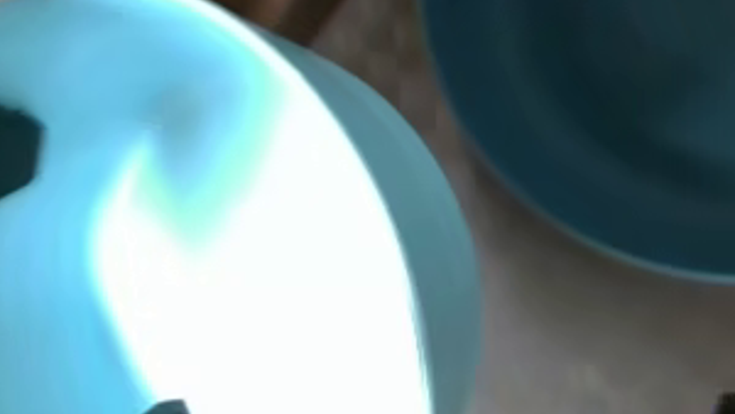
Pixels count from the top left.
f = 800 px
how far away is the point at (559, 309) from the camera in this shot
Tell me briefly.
Approximately 27.7 cm.
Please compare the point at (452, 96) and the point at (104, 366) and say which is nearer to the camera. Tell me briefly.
Looks like the point at (104, 366).
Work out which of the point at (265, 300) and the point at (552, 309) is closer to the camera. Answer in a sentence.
The point at (265, 300) is the nearer one.
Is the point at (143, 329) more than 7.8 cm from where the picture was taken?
Yes
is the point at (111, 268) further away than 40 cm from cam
No
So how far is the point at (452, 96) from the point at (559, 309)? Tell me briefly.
8.6 cm or so.
